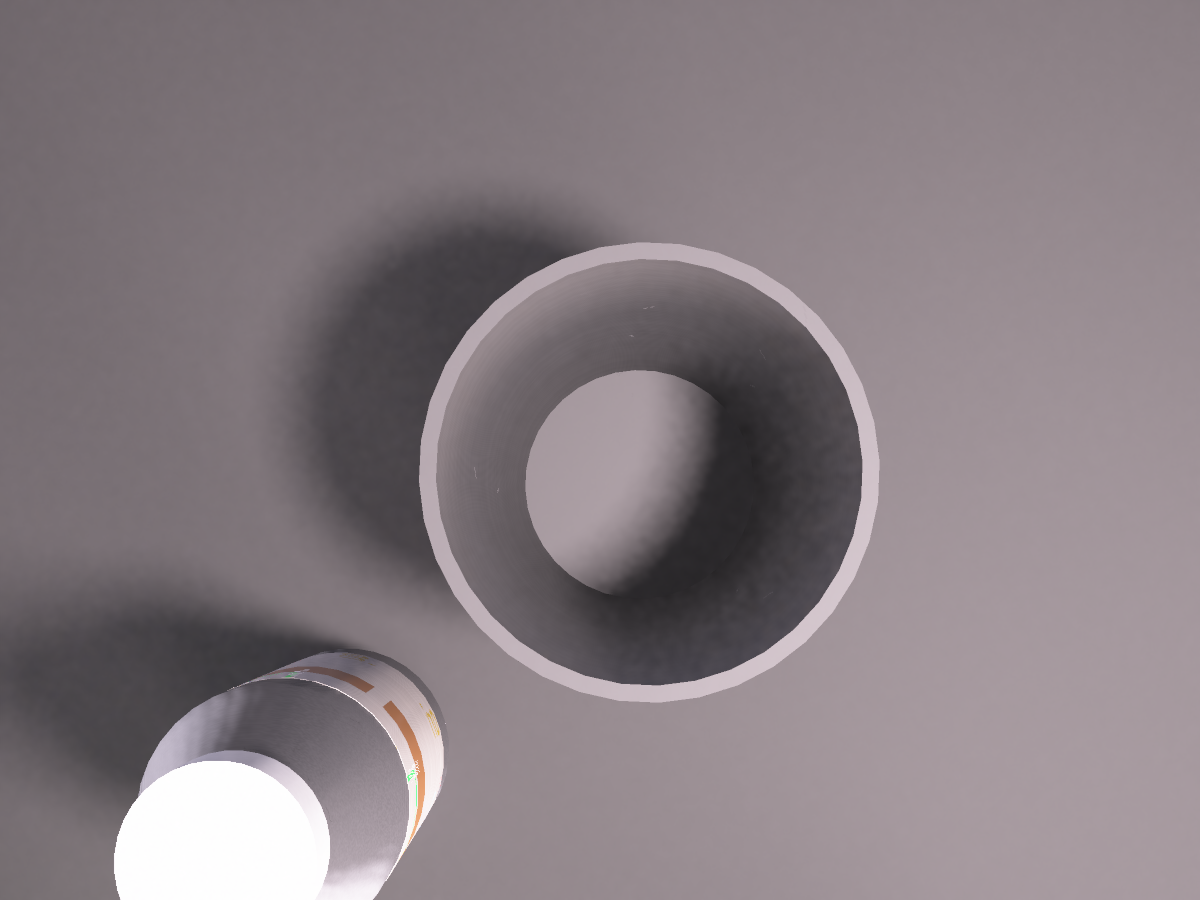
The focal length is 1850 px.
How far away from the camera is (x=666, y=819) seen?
1.356 feet

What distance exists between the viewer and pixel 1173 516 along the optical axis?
41.6cm

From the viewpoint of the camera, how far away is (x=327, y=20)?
42.2 centimetres

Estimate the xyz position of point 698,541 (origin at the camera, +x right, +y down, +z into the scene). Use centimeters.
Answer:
(2.2, 2.0, 41.2)

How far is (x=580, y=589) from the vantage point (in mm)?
403

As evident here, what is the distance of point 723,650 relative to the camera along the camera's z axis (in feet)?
1.119

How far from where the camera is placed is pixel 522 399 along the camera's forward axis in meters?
0.382

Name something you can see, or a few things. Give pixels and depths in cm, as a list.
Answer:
- cup (649, 472): 41.3 cm

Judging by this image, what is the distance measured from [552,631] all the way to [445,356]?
0.304 feet

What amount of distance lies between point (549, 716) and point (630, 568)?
3.8cm

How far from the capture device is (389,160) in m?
0.420

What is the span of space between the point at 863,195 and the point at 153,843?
0.226m

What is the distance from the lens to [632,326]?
0.375 meters

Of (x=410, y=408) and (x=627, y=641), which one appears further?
(x=410, y=408)

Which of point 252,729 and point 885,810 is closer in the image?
point 252,729

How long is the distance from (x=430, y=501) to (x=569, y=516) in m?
0.089

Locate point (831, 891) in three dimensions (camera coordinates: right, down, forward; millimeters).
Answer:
(52, 99, 413)
